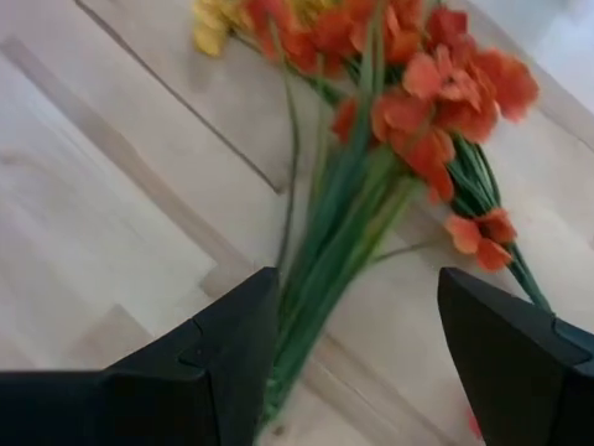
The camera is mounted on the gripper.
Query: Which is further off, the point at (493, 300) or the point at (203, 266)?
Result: the point at (203, 266)
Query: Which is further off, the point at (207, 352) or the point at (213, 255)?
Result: the point at (213, 255)
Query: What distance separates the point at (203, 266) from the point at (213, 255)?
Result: around 0.007 meters
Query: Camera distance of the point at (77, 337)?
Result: around 0.193 meters
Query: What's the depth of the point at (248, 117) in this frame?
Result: around 0.202 meters
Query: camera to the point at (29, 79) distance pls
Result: around 0.208 meters
